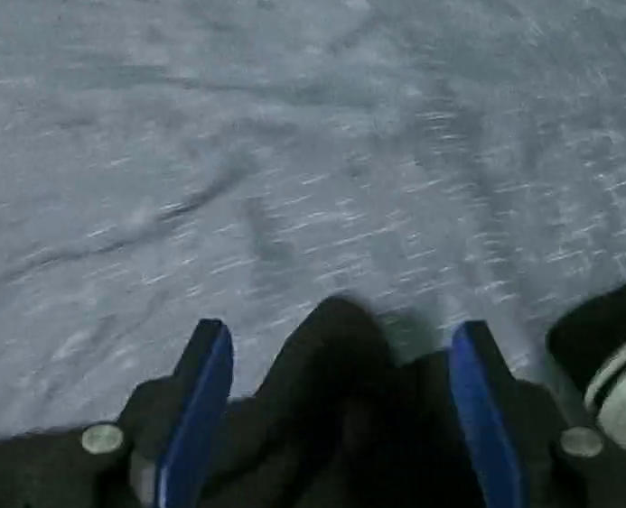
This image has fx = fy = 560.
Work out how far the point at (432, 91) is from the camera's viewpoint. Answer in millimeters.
I'd estimate 278 mm.
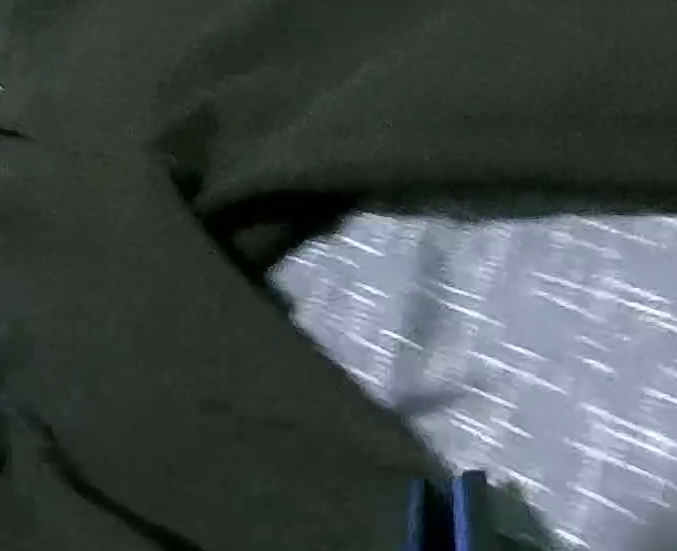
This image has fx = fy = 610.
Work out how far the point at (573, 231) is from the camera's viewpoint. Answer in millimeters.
I'd estimate 134 mm.
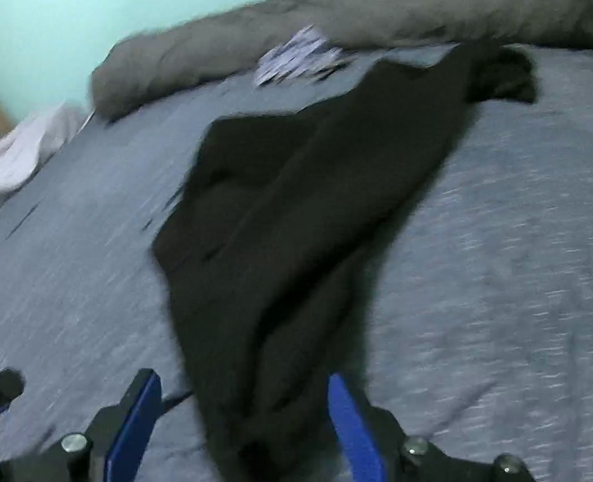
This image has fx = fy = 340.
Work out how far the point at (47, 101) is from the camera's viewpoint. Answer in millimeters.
I'd estimate 1292 mm.
